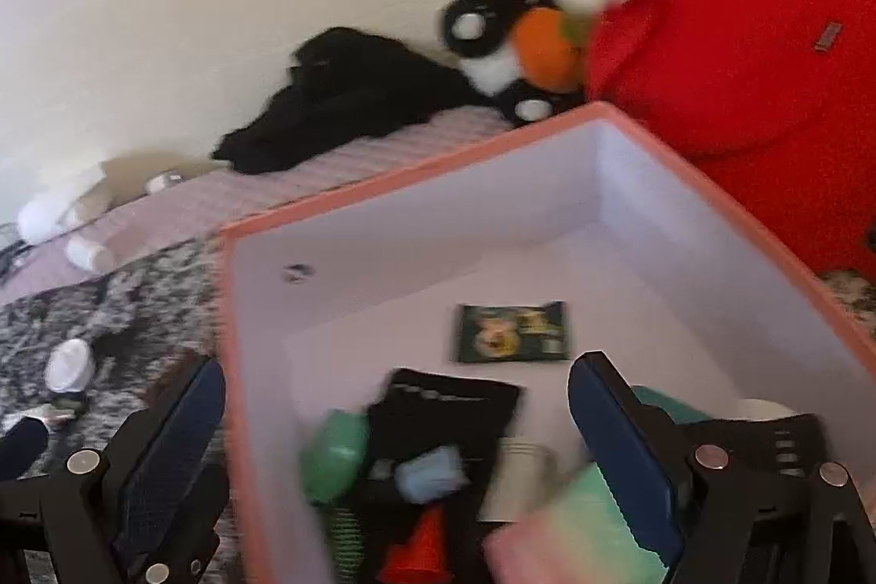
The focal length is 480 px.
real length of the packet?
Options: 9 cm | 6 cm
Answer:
9 cm
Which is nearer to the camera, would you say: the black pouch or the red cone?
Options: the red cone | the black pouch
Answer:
the red cone
